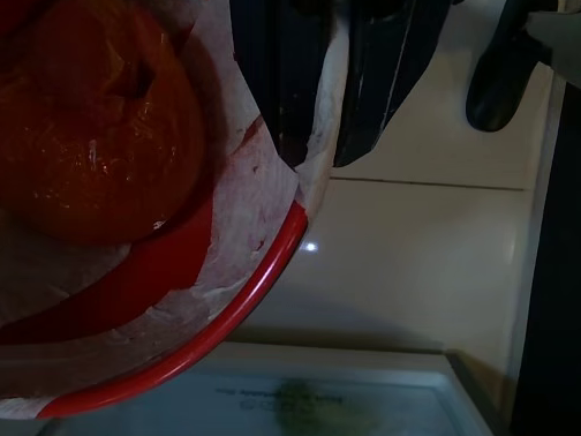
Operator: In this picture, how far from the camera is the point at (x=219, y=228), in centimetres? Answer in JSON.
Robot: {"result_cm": 19.0}
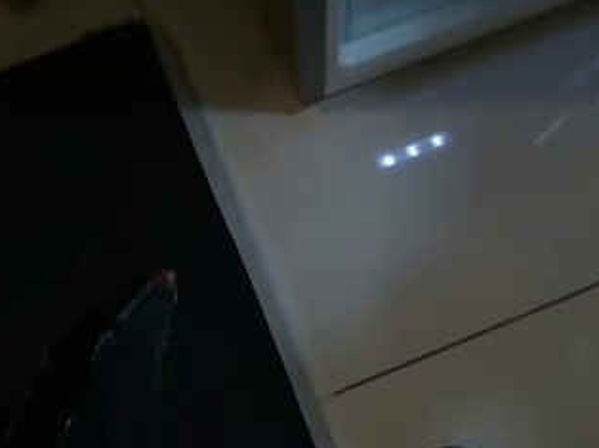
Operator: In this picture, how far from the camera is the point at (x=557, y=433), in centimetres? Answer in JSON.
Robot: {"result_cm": 66.9}
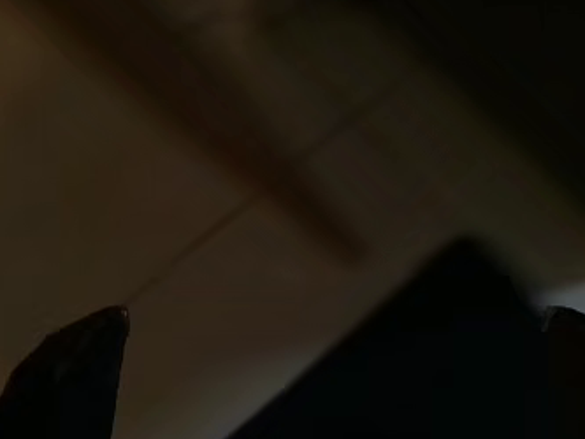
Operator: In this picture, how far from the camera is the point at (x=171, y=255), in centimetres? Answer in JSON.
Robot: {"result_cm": 79.5}
